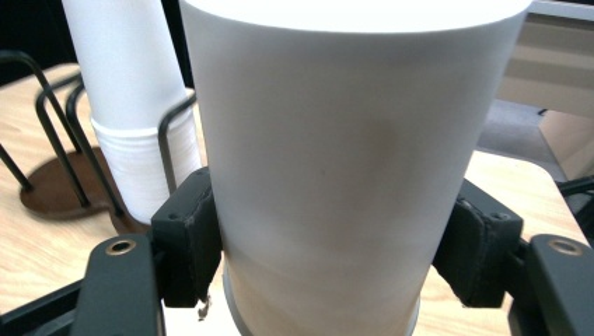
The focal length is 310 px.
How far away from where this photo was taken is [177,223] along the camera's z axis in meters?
0.07

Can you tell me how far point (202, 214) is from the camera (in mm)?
75

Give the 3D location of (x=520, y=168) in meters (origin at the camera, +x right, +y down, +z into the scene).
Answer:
(0.303, 0.000, 0.406)

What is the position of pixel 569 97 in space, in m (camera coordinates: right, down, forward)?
(1.161, -0.303, 1.279)

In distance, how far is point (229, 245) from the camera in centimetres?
7.7

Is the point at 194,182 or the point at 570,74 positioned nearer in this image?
the point at 194,182

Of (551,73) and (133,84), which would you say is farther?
(551,73)

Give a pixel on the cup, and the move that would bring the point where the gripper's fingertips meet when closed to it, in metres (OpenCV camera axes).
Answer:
[343,161], offset (-0.002, -0.009, -0.065)

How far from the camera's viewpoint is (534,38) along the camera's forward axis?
3.892 feet

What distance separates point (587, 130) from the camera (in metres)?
1.43

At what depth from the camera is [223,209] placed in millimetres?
69

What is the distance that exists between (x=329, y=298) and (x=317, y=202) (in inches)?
1.08

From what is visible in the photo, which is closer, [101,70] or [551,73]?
[101,70]

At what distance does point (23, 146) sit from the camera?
368 millimetres

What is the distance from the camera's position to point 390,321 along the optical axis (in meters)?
0.08

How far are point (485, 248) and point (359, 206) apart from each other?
1.55 inches

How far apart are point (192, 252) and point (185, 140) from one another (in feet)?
0.62

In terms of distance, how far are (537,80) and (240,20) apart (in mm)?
1646
